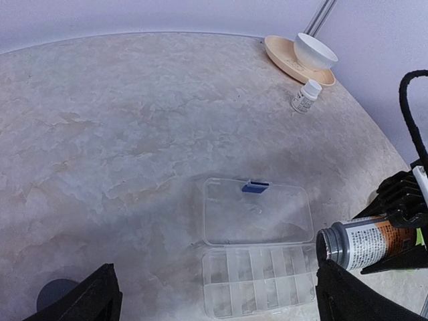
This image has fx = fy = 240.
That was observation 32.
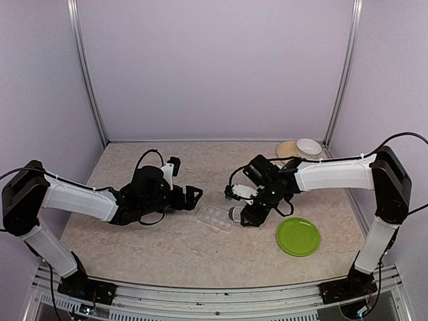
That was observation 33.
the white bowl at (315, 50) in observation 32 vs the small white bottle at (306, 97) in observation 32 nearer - The small white bottle.
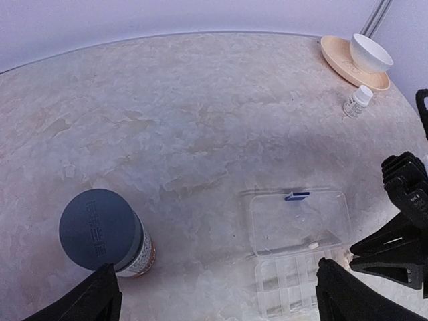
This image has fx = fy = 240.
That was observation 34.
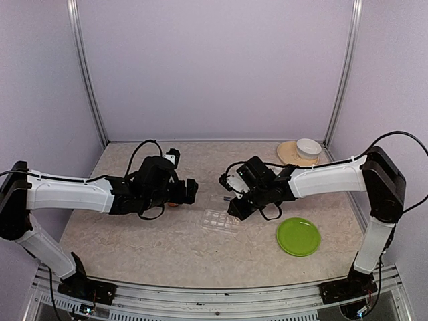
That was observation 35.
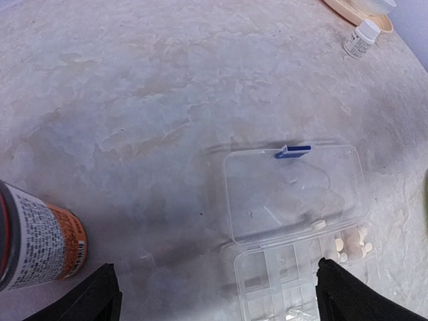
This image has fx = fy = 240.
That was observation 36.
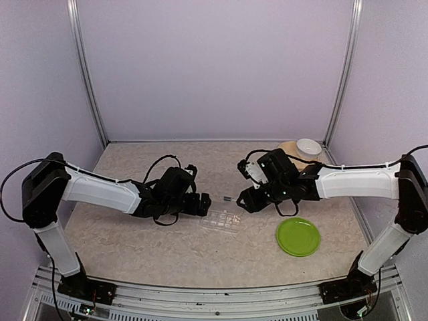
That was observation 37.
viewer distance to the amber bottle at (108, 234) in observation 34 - 12 cm.
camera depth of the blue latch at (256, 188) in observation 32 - 26 cm.
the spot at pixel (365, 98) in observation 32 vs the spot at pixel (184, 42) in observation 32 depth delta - 18 cm.
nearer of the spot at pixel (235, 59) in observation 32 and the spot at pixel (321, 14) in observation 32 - The spot at pixel (235, 59) in observation 32.
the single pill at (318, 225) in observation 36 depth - 18 cm.
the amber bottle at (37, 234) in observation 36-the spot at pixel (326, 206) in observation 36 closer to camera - The amber bottle at (37, 234) in observation 36.
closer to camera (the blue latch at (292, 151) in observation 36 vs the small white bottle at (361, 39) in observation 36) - The blue latch.
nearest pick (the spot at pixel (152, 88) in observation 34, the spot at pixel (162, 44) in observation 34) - The spot at pixel (152, 88) in observation 34.
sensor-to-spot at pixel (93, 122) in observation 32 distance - 25 cm.
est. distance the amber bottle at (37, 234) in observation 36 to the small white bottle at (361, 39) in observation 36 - 38 cm.
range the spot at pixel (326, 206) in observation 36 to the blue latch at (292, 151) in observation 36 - 6 cm.
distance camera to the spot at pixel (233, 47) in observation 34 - 43 cm.
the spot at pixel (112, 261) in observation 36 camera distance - 14 cm.
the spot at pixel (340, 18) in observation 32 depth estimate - 58 cm.
